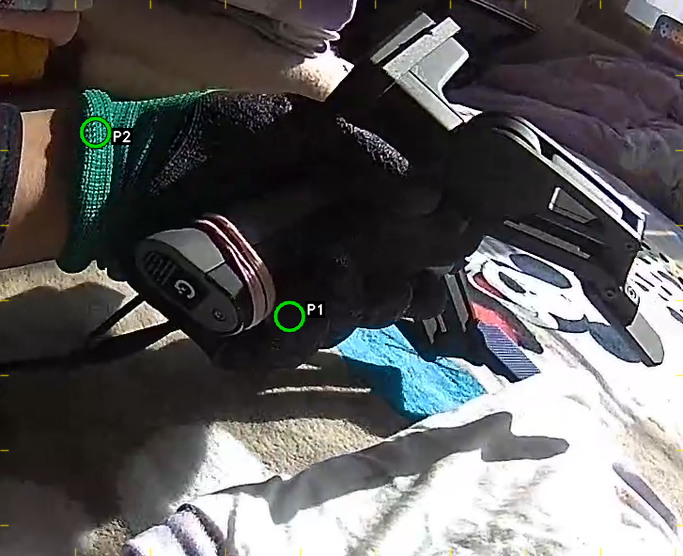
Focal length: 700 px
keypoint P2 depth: 22.9 cm
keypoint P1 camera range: 25.3 cm
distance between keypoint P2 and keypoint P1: 9.5 cm
